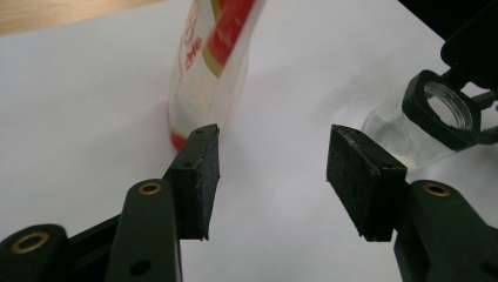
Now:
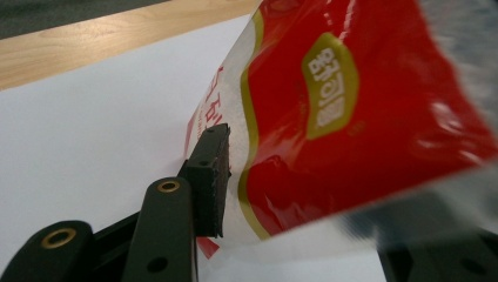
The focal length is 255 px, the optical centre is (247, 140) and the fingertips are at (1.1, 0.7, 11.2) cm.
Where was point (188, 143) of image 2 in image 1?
[171, 87]
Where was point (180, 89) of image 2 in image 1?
[169, 45]
